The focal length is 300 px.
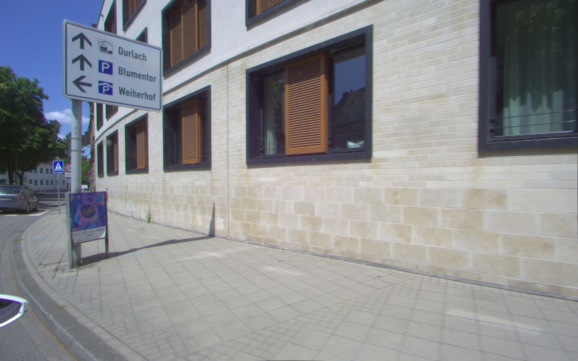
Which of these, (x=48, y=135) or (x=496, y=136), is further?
(x=48, y=135)

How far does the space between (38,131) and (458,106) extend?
5491 centimetres

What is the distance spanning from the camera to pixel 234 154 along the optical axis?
7.05m

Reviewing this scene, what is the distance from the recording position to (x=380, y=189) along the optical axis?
473 centimetres

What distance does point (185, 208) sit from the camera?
882 cm

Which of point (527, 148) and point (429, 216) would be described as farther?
point (429, 216)

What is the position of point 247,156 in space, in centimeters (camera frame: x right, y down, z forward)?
(-97, -65, 674)

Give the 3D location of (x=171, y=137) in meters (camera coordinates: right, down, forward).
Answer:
(-3.94, -1.55, 9.88)

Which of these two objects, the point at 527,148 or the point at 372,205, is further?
the point at 372,205

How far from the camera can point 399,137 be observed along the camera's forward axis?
4532 mm

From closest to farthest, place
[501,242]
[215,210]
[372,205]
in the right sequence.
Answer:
1. [501,242]
2. [372,205]
3. [215,210]

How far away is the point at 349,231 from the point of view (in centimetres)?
507

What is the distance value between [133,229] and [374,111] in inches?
312

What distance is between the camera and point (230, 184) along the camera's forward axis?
23.5 feet

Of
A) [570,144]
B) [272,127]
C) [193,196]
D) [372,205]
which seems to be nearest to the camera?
[570,144]

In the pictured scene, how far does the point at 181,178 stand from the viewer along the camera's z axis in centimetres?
897

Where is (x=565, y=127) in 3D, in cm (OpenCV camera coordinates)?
(355, -72, 381)

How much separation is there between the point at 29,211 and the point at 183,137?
1474 centimetres

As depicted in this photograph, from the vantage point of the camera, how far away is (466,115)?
3.99 metres

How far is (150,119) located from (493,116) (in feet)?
34.2

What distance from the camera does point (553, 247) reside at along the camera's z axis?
344 centimetres

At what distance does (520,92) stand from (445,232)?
2133 mm

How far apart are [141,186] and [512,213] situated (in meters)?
11.6
